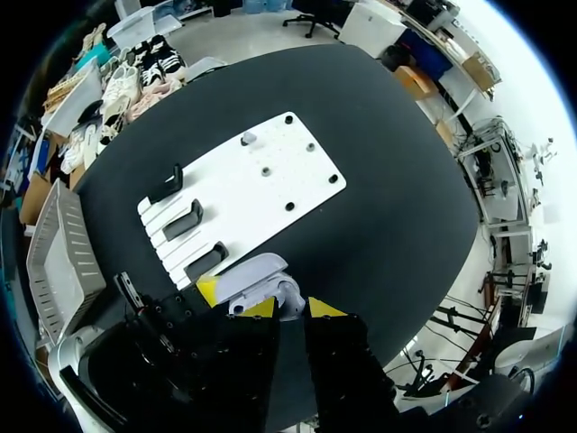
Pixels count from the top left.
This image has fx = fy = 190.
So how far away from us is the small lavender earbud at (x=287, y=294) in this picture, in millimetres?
109
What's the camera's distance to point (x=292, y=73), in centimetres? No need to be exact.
30
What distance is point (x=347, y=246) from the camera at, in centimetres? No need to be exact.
28
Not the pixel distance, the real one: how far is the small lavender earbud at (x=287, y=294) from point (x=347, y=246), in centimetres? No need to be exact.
20
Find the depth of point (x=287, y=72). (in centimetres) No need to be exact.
30
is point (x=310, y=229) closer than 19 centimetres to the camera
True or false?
false
